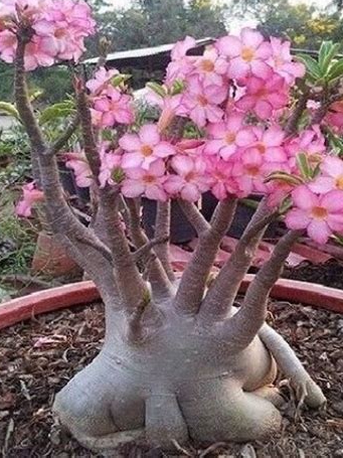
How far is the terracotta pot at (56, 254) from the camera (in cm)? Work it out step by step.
Edges: (31, 269), (81, 269)
True span ≈ 14.2 cm
Span in the image = 81 − 31 = 50 px
Focal length ≈ 700 px
Distance from the camera = focal length × true span / span in the image = 700 × 14.2 / 50 = 198.8 cm
